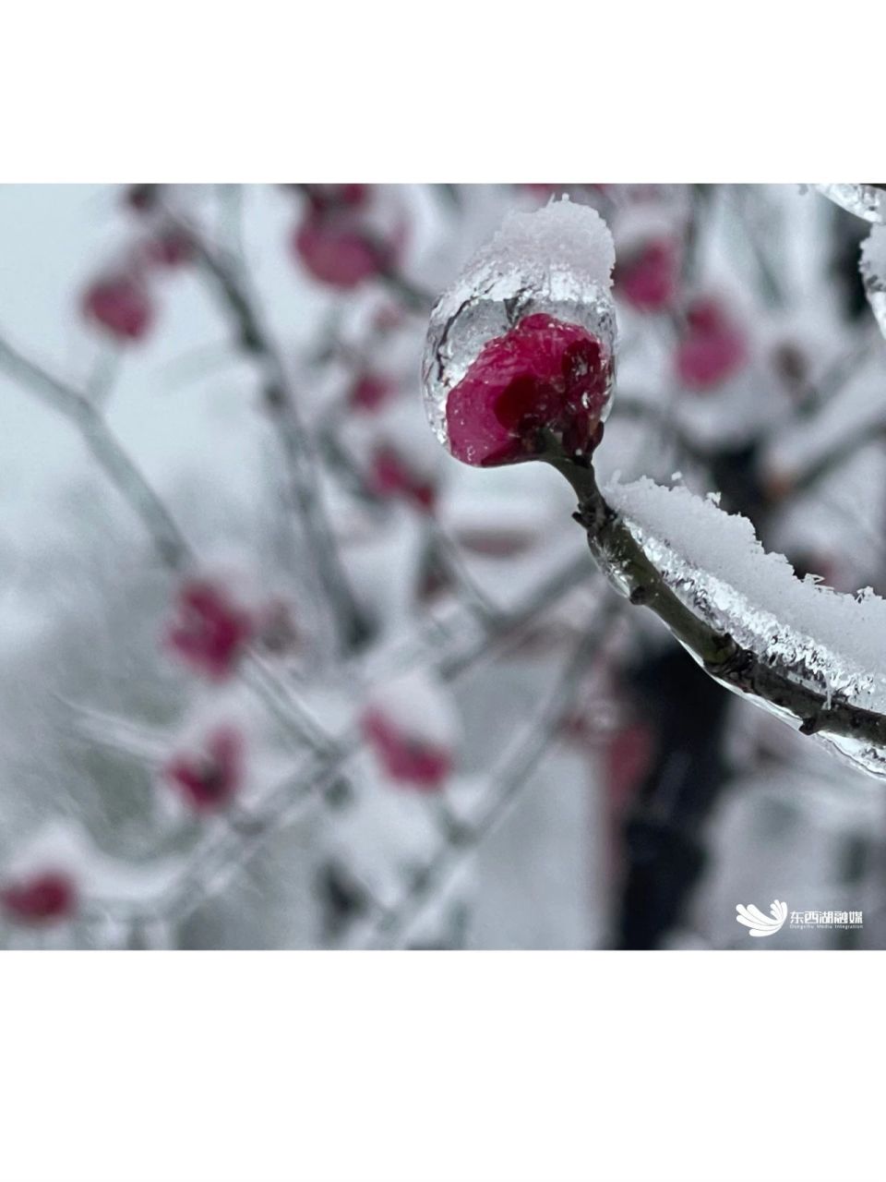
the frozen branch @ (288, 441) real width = 4 millimetres
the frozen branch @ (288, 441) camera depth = 249 millimetres
